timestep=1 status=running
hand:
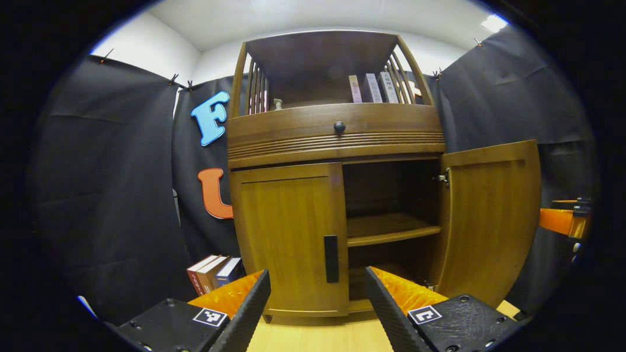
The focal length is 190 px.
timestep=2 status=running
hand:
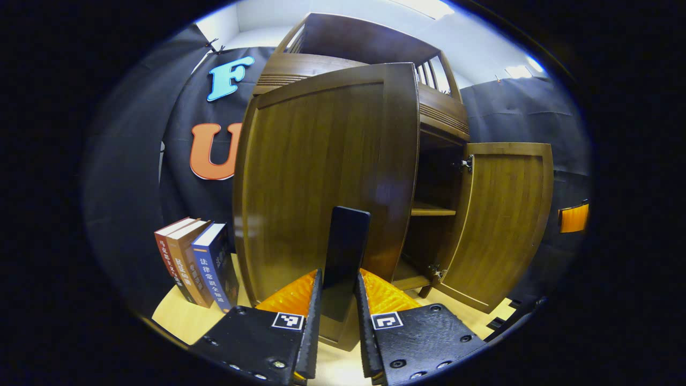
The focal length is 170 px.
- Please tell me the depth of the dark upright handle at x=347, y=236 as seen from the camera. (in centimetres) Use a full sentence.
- The distance from the camera to the dark upright handle at x=347, y=236 comes out to 12.0 centimetres.
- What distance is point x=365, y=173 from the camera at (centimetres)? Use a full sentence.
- The scene depth at point x=365, y=173 is 14.0 centimetres.
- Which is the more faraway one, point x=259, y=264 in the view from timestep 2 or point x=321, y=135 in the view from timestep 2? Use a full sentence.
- Looking at point x=259, y=264 in the view from timestep 2 and point x=321, y=135 in the view from timestep 2, the one further back is point x=259, y=264 in the view from timestep 2.
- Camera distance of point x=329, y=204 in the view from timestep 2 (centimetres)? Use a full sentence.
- Judging by eye, point x=329, y=204 in the view from timestep 2 is 16.0 centimetres from the camera.
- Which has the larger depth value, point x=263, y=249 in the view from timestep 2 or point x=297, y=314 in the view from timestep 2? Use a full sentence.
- Comparing point x=297, y=314 in the view from timestep 2 and point x=263, y=249 in the view from timestep 2, the more distant object is point x=263, y=249 in the view from timestep 2.
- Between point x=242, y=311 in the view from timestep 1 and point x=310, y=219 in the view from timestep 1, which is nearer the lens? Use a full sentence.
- Of the two, point x=310, y=219 in the view from timestep 1 and point x=242, y=311 in the view from timestep 1, the one nearest the camera is point x=242, y=311 in the view from timestep 1.
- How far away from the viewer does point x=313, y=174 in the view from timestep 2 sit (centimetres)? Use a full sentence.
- Looking through the camera, point x=313, y=174 in the view from timestep 2 is about 17.0 centimetres away.
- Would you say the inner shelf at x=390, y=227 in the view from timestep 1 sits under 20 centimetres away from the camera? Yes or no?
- No.
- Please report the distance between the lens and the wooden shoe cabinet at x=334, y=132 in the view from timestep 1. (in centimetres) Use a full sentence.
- From where the picture was taken, the wooden shoe cabinet at x=334, y=132 in the view from timestep 1 is about 40.7 centimetres away.
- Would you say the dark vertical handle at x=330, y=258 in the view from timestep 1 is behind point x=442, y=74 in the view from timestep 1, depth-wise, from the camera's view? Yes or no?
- No.
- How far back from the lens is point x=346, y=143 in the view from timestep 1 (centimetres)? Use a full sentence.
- Point x=346, y=143 in the view from timestep 1 lies at roughly 40.3 centimetres from the camera.
